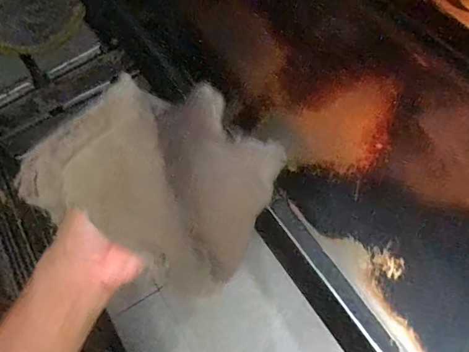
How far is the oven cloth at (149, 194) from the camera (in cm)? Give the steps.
Endpoints: (35, 145), (245, 249)
Actual span: about 19.3 cm
Span in pixels = sqrt((245 - 35)^2 + (249 - 145)^2) = 234 px
Focal length: about 430 px
Distance = focal length * actual span / span in pixels = 430 * 19.3 / 234 = 35.5 cm
